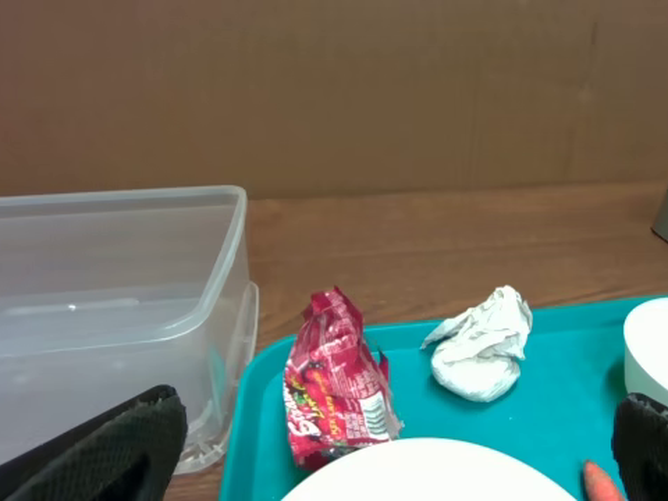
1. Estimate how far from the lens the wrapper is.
roughly 290 mm
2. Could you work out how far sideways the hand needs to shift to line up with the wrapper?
left by 40 mm
